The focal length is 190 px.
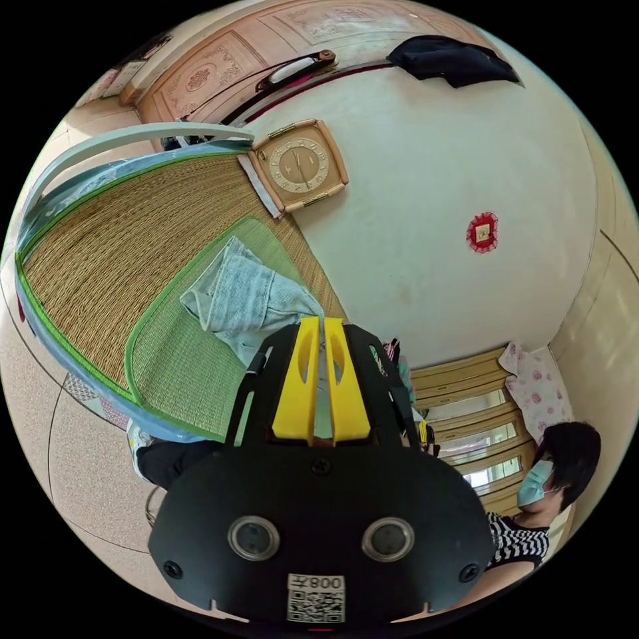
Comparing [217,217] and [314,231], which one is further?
[314,231]

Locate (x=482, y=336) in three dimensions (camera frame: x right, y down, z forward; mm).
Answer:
(1883, 130, 1729)

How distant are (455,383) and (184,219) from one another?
113.28 inches

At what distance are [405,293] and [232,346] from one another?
4.521ft

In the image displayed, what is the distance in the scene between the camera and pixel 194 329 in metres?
0.407

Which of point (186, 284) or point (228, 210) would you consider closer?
point (186, 284)

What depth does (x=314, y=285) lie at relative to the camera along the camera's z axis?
1186mm

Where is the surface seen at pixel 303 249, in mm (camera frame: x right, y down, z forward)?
(-122, -480, 1136)

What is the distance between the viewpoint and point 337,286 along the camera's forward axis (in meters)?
1.477

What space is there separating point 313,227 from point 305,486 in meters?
1.275

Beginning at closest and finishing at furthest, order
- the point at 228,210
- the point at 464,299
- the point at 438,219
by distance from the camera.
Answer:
1. the point at 228,210
2. the point at 438,219
3. the point at 464,299

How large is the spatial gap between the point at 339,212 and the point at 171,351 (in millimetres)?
1111

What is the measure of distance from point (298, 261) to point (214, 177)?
633 mm

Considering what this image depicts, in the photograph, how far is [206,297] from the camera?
1.415 feet

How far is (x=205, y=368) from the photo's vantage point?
409mm

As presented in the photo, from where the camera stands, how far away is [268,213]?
32.85 inches

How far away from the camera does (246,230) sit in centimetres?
67.0

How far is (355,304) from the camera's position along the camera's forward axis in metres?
1.605

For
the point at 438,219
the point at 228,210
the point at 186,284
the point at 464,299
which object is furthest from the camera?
the point at 464,299

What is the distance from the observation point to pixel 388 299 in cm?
151.3

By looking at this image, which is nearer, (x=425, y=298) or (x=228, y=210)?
(x=228, y=210)

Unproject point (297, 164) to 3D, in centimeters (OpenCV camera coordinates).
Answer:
(-13.8, -85.9, 78.1)

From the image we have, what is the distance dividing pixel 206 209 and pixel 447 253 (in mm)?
1416
